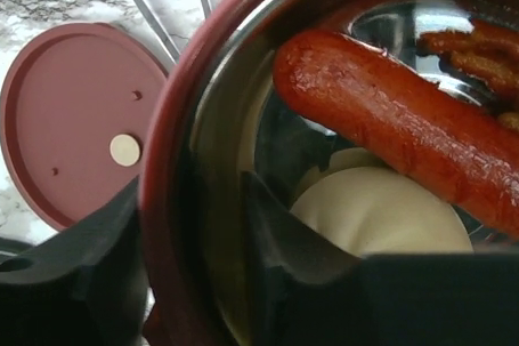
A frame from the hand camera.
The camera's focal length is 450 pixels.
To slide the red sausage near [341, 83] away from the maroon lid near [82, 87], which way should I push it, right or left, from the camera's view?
right

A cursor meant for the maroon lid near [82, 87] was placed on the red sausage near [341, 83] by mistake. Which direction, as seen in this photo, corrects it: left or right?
left

